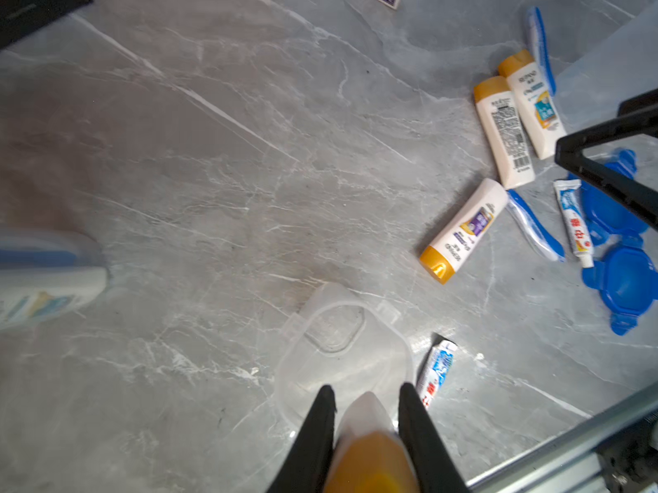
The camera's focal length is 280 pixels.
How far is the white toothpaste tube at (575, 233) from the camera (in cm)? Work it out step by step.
Real span ≈ 10.3 cm
Opposite edges: (566, 180), (582, 266)
Span in the image = √((582 - 566)² + (266 - 180)²) = 87 px
Distance = focal length · real span / span in the image = 280 · 10.3 / 87 = 33.1 cm
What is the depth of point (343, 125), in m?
0.302
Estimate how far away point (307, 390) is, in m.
0.287
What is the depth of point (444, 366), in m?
0.306
